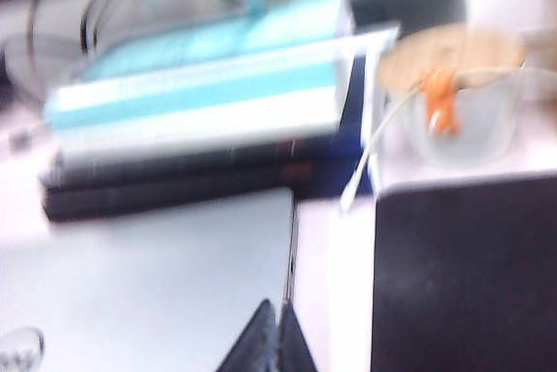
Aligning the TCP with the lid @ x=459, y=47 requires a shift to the right.
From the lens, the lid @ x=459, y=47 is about 33.3 centimeters away.
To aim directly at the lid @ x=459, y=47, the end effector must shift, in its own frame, down.
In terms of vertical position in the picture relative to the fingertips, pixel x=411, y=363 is further down.
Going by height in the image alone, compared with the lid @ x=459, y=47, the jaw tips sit lower.
